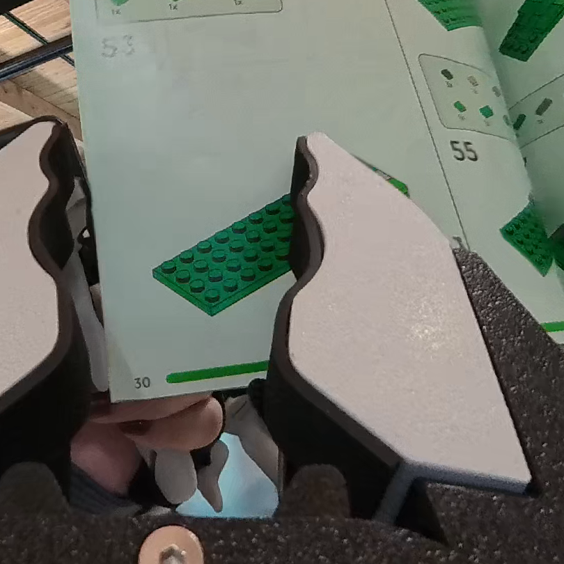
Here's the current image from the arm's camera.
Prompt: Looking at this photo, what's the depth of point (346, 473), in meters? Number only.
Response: 0.075

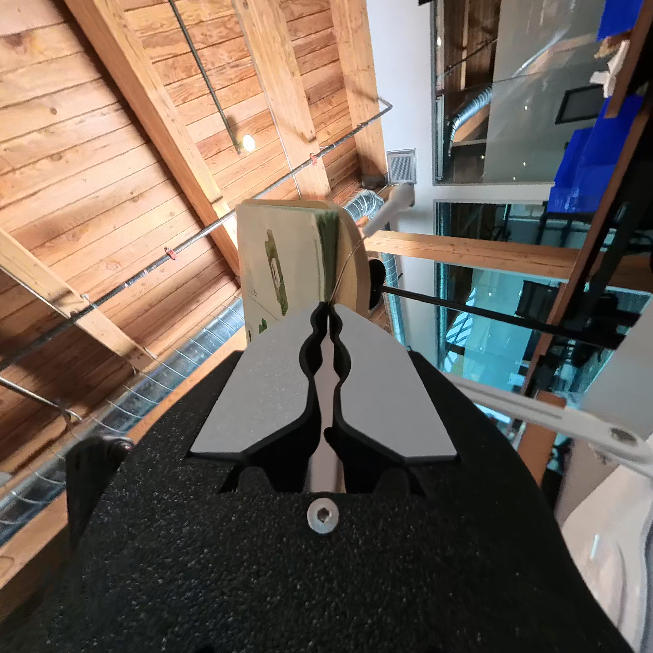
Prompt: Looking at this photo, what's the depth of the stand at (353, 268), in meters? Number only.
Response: 0.147

